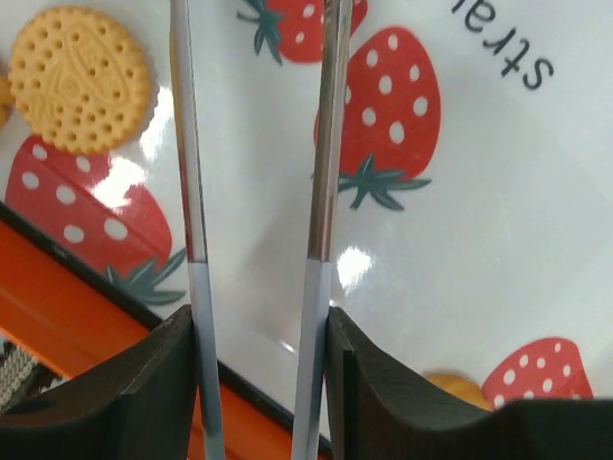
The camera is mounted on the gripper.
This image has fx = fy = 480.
**Question:** Looking at this image, is the gripper to the left of the white strawberry tray at 552,113?
[A] No
[B] Yes
**Answer:** B

**Question:** Does a forward translation of 3.6 centimetres carry the gripper's fingertips past the point level with the white strawberry tray at 552,113?
[A] Yes
[B] No
**Answer:** B

